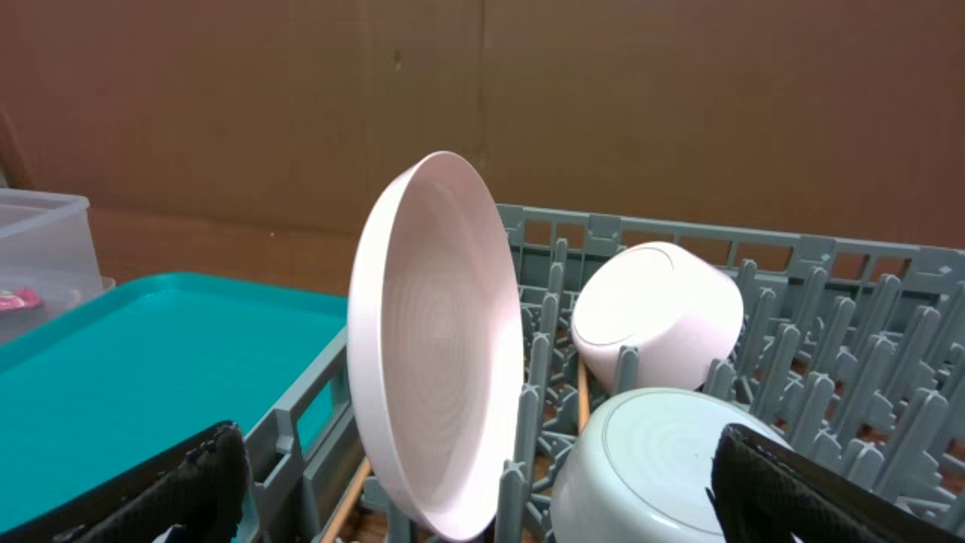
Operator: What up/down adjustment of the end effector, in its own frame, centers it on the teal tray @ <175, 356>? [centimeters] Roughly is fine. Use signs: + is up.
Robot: -17
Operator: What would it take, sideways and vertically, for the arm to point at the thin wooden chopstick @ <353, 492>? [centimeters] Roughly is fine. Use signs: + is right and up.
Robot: [-7, -16]
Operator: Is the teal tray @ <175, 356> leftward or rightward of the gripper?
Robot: left
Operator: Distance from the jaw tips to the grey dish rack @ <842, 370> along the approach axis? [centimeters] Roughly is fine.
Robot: 25
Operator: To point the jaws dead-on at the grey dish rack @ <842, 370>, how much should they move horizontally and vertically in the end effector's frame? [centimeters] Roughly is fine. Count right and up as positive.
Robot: [29, -16]
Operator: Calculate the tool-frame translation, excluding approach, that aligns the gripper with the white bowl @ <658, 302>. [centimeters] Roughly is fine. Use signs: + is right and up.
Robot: [11, -7]
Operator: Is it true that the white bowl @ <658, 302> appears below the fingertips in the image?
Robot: no
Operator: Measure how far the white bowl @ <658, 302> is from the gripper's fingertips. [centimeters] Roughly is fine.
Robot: 24
